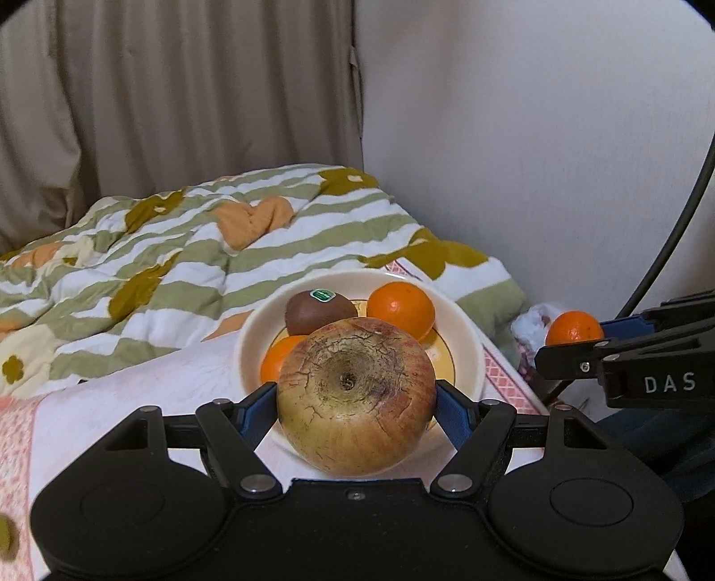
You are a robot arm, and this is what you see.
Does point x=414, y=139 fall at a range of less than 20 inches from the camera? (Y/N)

N

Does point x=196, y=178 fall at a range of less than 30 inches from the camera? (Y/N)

N

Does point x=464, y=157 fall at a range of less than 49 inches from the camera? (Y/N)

Y

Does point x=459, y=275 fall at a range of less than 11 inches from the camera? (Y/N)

N

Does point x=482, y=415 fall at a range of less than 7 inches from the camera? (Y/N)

Y

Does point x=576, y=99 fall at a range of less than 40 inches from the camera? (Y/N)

Y

